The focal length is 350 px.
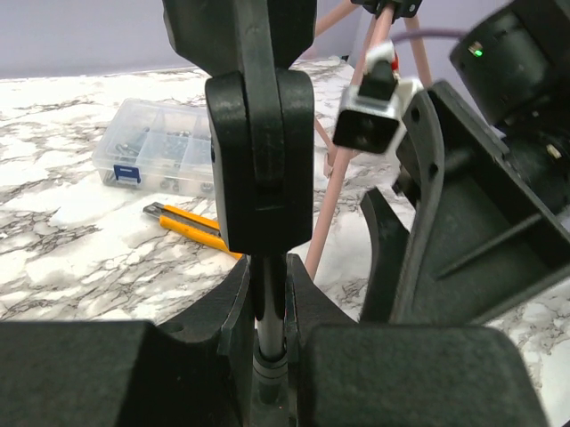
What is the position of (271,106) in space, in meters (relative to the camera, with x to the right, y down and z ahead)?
(-0.004, -0.024, 0.074)

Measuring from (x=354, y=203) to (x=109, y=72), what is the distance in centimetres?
47.5

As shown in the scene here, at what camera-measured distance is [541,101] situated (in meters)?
0.203

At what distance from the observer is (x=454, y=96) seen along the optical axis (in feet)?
0.525

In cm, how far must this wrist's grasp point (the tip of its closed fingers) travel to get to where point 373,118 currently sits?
13.6

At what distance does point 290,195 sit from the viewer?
0.272 feet

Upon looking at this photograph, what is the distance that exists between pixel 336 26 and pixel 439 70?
26.0 centimetres

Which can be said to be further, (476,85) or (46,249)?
(46,249)

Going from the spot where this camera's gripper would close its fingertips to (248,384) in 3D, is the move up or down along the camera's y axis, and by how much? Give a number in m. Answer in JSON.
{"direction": "down", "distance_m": 0.033}

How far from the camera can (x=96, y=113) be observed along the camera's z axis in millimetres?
510

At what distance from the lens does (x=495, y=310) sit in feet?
0.431

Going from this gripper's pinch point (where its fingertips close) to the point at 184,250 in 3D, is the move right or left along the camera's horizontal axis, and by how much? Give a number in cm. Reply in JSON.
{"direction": "left", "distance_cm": 10.7}

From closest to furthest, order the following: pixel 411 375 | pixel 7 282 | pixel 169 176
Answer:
1. pixel 411 375
2. pixel 7 282
3. pixel 169 176

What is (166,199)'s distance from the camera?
42.6 centimetres

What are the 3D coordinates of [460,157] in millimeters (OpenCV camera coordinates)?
(77, -27, 154)

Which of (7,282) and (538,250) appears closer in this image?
(538,250)

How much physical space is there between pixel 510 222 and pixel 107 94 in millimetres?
582

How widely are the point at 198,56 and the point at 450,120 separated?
0.120 m

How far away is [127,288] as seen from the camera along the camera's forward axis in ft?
1.128

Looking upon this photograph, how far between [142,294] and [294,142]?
31.6 cm

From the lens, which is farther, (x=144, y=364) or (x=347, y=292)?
(x=347, y=292)

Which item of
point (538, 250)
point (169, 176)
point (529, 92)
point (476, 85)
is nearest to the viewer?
point (538, 250)

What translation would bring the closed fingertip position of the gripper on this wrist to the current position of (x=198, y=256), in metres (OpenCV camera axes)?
(-0.092, 0.024, 0.233)

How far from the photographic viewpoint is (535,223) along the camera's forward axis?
0.455 ft

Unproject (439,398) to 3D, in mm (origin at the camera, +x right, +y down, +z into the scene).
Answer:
(13, 15, 29)

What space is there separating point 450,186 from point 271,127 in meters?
0.113

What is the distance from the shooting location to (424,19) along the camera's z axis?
633 millimetres
